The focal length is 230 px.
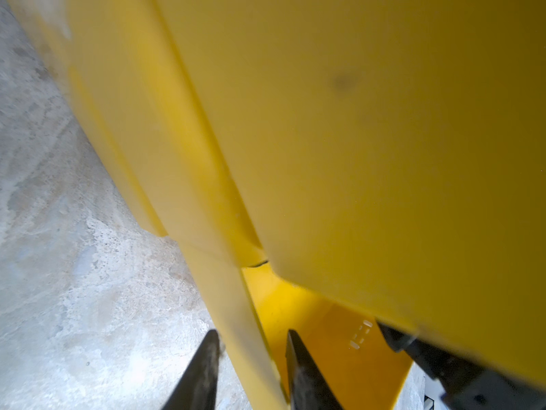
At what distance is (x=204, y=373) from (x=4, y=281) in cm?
14.8

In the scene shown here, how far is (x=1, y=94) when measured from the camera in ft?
0.390

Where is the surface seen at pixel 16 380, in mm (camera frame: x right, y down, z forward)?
(-156, 99, 123)

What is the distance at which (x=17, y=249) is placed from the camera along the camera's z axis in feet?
0.404

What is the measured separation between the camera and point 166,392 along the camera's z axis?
17.9 cm

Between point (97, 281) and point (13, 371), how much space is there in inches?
2.41

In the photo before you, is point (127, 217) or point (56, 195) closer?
point (56, 195)

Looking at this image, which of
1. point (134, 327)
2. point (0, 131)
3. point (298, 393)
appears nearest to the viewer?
point (298, 393)

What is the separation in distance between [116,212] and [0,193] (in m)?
0.060

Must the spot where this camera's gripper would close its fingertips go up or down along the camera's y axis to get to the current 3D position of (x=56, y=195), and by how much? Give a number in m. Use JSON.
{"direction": "up", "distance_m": 0.057}

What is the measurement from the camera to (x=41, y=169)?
0.130 metres

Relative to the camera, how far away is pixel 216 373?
0.087 metres

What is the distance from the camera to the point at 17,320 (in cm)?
12.3

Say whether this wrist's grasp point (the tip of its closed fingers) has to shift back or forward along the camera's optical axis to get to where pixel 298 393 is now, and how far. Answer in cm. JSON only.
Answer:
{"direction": "back", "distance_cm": 2.5}

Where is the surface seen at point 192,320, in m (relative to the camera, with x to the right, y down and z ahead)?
(-0.071, 0.095, 0.194)

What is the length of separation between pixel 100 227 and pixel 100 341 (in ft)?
0.251

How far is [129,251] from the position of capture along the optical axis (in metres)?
0.162

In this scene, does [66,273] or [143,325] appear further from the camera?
[143,325]

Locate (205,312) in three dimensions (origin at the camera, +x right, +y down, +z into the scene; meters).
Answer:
(-0.062, 0.092, 0.201)

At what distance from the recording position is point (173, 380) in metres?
0.183

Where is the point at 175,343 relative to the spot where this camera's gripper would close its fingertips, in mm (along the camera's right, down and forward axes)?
(-74, 57, 90)

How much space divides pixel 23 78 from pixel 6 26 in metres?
0.027

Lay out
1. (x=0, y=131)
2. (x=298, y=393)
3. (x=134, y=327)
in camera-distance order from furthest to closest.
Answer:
1. (x=134, y=327)
2. (x=0, y=131)
3. (x=298, y=393)

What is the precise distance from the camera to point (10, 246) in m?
0.121

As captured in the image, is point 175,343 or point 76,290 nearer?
point 76,290

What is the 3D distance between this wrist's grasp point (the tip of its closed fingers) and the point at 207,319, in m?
0.129
